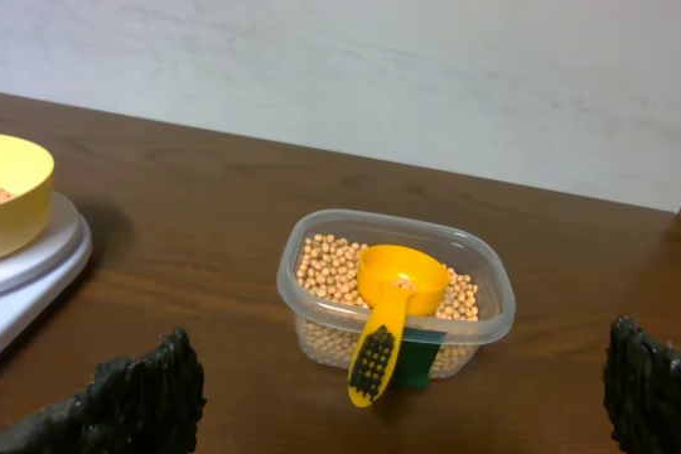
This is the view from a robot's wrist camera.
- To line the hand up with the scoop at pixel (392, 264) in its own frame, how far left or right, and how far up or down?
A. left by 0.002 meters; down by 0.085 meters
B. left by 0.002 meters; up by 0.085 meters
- A
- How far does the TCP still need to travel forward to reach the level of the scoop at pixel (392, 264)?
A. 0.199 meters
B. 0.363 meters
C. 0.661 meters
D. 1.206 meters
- A
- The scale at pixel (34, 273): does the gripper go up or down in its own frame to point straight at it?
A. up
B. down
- B
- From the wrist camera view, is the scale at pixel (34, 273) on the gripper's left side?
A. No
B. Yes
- B
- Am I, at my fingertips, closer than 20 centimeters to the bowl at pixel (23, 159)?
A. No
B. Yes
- A
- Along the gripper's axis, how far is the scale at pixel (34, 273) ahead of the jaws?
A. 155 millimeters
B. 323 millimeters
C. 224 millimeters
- A
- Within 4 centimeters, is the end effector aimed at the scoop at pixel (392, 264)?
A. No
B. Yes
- A
